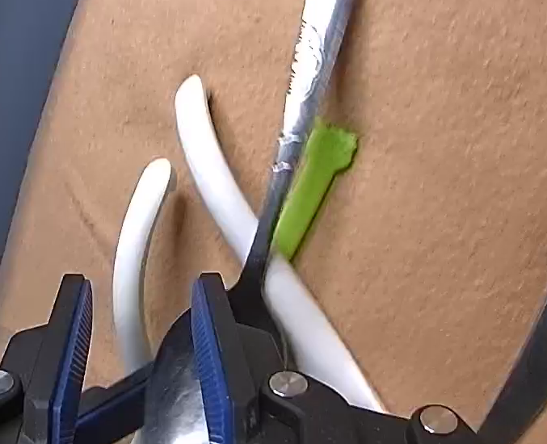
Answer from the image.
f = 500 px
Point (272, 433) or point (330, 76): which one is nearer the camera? point (272, 433)
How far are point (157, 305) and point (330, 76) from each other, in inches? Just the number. 3.6
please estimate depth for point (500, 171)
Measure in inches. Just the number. 4.5
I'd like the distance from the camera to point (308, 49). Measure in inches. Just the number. 5.0
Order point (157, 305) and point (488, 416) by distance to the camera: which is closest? point (488, 416)
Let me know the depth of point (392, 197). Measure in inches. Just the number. 5.0
